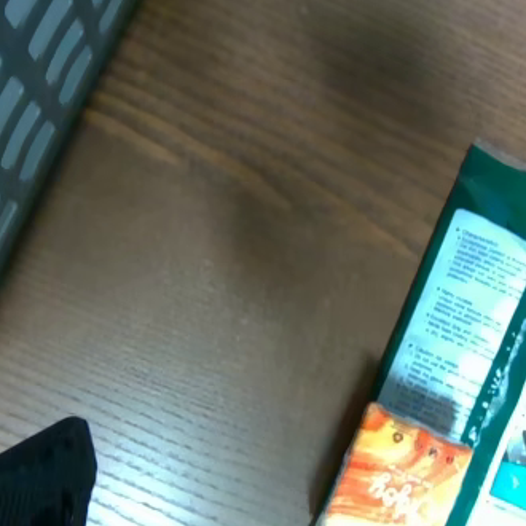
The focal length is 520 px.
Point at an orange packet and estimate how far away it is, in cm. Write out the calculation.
Pixel: (405, 466)
Edge pixels: (340, 475), (445, 520)
Span in pixels = √((445 − 340)² + (520 − 475)²) = 114 px
Real span ≈ 5.1 cm
Depth = focal length × real span ÷ span in pixels = 520 × 5.1 ÷ 114 = 23.3 cm
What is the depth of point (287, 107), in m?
0.284
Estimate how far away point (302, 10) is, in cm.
29.2
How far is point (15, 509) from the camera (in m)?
0.075
